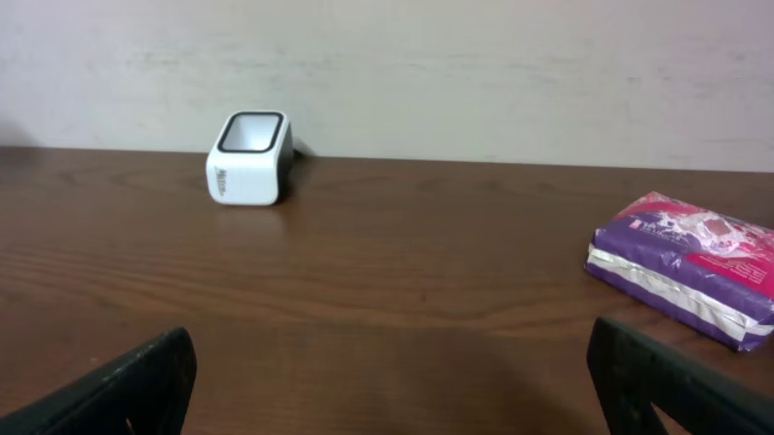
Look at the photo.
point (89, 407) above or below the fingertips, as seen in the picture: below
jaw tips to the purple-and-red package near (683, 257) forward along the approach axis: 7.8 inches
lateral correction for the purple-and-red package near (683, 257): right
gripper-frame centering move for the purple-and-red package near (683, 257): 9.4 inches right and 3.5 inches down
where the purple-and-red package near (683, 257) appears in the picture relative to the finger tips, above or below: above
